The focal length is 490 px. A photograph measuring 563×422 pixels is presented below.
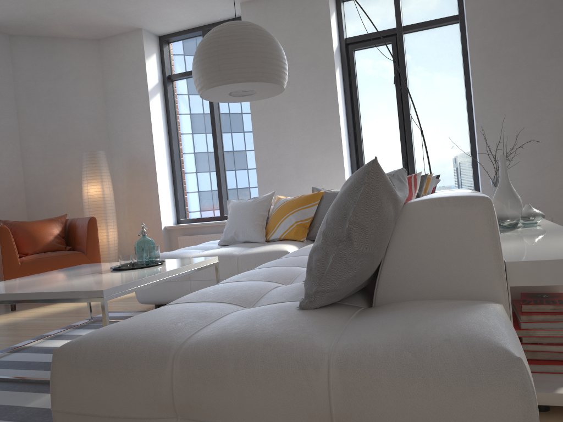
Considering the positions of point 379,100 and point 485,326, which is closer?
point 485,326

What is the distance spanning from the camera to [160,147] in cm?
602

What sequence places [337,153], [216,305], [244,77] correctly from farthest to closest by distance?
[337,153] > [244,77] > [216,305]

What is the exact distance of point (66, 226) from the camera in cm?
541

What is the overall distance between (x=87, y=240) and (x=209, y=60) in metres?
2.79

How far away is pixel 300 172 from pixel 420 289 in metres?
3.83

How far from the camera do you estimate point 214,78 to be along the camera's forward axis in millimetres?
2821

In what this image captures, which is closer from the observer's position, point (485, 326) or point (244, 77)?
point (485, 326)

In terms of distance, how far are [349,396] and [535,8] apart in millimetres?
4573

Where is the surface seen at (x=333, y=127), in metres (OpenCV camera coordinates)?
(0.55, -0.88, 5.12)

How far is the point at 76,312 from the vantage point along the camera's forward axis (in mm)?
4069

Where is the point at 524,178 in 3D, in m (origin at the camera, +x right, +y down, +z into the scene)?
(2.26, -0.30, 4.52)

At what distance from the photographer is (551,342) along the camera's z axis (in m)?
1.71

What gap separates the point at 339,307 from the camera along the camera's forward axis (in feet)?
4.82

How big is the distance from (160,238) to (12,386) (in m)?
3.65

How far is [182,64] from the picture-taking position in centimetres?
622

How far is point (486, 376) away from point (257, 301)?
93 centimetres

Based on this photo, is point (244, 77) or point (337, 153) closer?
point (244, 77)

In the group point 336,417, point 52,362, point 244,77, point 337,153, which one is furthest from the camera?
point 337,153

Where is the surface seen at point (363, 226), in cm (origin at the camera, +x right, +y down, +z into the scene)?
(23, 4, 139)

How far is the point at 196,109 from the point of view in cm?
619

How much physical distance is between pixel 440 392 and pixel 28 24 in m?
5.96

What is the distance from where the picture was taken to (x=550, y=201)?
446 cm
